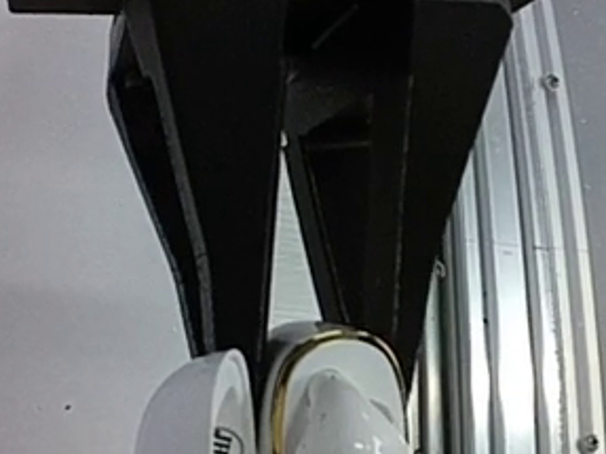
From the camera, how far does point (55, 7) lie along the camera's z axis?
12.4 cm

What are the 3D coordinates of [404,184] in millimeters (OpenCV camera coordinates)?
(16, -7, 112)

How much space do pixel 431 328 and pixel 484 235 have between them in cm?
6.6

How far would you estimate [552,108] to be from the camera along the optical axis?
46.7cm

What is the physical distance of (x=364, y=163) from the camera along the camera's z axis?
0.134 m

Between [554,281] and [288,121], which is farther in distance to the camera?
[554,281]

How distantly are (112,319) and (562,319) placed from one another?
0.260 m

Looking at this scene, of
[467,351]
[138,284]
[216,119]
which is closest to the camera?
[216,119]

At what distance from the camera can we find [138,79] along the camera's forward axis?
0.428ft

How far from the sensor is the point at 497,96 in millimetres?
461

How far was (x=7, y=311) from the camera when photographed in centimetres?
34.9

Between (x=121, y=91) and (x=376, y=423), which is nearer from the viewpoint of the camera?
(x=376, y=423)

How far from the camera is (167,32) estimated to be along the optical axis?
3.70 inches

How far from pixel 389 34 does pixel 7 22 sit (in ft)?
1.188

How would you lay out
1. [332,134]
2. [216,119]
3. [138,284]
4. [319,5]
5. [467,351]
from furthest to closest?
1. [467,351]
2. [138,284]
3. [332,134]
4. [319,5]
5. [216,119]

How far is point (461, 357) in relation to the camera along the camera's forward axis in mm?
397

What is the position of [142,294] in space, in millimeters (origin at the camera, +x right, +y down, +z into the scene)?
(-84, 35, 369)

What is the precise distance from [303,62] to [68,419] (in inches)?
10.33

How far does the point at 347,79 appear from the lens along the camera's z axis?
125 millimetres

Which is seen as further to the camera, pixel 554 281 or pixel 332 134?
pixel 554 281

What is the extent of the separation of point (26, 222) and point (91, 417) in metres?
0.108

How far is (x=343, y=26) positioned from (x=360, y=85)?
12mm

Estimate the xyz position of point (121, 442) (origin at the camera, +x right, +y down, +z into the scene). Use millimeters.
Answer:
(-92, 107, 342)
